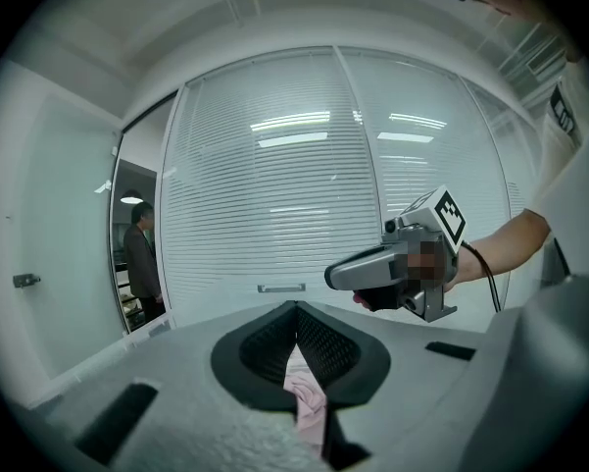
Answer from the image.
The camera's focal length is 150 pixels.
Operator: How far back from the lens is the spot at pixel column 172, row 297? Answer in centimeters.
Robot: About 65.4 centimeters from the camera.
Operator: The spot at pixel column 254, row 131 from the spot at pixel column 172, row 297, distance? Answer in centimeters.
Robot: My estimate is 96.7 centimeters.
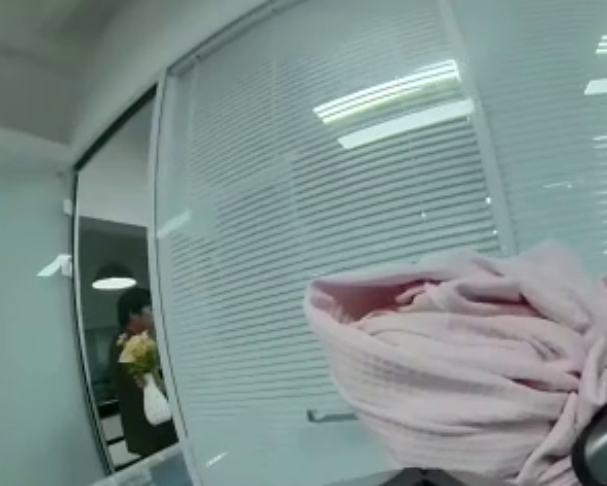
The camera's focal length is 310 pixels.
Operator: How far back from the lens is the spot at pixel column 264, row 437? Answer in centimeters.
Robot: About 80.7 centimeters from the camera.
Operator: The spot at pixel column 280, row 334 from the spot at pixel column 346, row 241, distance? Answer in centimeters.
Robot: My estimate is 29.9 centimeters.
